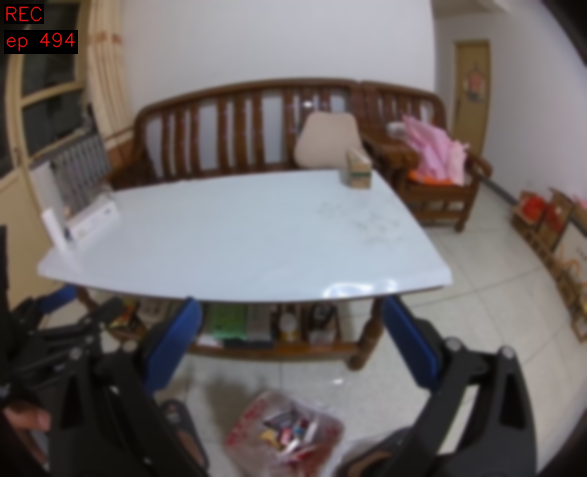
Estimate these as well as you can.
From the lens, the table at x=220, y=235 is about 43.7 cm away.
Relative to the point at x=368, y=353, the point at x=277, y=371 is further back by 10.7 cm.
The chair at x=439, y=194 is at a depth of 104.8 cm.
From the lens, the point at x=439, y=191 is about 103.1 cm away.
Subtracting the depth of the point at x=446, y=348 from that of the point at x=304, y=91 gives 122.1 cm.
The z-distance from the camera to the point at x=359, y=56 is 114.9 cm.
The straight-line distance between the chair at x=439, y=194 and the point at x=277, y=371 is 116.6 cm.
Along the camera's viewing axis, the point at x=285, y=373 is 66.7 cm out.
